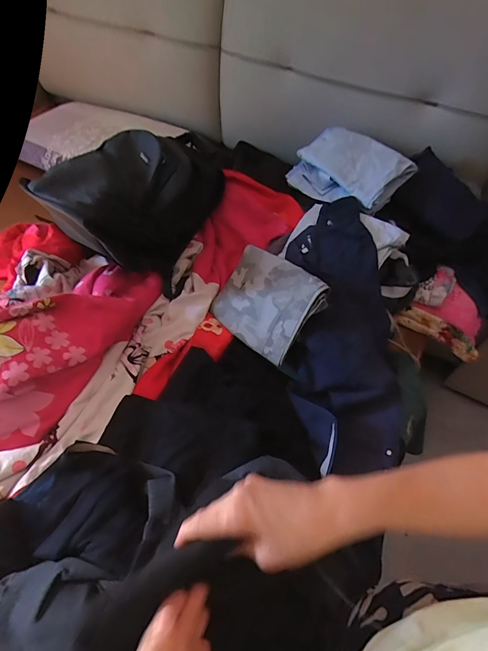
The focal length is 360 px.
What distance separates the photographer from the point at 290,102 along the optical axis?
43.19 inches

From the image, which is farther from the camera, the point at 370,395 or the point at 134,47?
the point at 134,47

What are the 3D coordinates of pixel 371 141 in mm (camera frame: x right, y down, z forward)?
(332, -480, 950)

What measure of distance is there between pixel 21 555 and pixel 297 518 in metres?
0.514

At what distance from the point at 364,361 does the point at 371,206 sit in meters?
0.403

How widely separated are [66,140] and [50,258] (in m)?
0.590

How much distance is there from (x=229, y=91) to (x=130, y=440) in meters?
1.094

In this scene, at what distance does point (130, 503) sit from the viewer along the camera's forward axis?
0.568 metres

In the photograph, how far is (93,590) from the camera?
482 millimetres

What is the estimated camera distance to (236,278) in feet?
2.962

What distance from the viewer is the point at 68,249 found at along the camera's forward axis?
3.029ft

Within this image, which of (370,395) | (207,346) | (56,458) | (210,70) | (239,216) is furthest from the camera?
(210,70)

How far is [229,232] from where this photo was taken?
1.014m

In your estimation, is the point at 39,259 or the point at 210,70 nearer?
the point at 39,259

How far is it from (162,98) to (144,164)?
0.612m

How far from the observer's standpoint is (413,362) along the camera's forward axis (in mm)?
901

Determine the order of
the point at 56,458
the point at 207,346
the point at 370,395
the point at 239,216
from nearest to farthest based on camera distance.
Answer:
the point at 56,458, the point at 370,395, the point at 207,346, the point at 239,216

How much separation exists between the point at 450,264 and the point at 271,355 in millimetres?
545

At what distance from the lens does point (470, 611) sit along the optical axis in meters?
0.296

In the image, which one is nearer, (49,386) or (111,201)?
(49,386)

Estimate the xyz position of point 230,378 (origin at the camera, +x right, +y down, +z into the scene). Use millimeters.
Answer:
(-27, 112, 763)

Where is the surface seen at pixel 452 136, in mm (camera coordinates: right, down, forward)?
(548, -496, 956)

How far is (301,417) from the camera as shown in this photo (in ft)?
2.355
